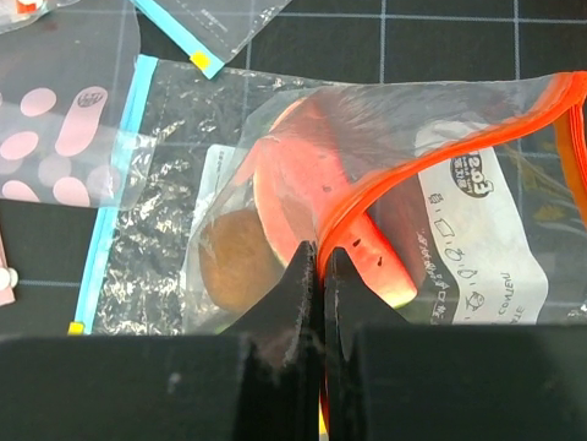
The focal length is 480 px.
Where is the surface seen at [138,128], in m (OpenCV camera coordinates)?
(-0.116, -0.070, 0.370)

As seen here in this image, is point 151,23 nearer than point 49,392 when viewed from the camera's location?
No

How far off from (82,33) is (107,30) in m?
0.020

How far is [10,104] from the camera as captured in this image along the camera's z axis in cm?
36.9

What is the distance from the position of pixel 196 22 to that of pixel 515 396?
1.291ft

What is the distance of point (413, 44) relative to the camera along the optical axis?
358mm

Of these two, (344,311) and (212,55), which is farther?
(212,55)

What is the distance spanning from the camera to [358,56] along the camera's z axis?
0.362m

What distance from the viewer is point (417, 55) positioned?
357 millimetres

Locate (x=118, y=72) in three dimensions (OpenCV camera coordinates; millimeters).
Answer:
(-134, -114, 376)

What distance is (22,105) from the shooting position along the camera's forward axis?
1.206 feet

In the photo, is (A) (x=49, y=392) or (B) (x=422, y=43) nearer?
(A) (x=49, y=392)

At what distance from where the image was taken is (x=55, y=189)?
13.19 inches

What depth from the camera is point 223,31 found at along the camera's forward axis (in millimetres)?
373

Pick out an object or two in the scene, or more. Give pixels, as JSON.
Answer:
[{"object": "bag", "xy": [479, 137]}]

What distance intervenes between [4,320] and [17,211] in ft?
0.261

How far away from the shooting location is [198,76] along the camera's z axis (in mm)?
371

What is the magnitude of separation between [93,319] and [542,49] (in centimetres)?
39.0
